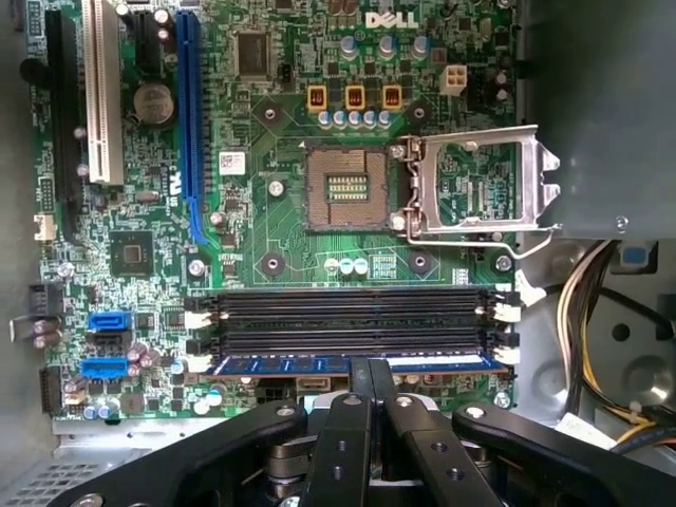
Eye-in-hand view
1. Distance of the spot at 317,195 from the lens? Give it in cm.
21.1
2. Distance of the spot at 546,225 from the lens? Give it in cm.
19.8
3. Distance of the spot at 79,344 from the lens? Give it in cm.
21.5
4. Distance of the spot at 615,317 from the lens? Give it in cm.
22.9
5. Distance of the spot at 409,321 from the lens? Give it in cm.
21.5
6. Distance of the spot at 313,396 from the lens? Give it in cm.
20.9
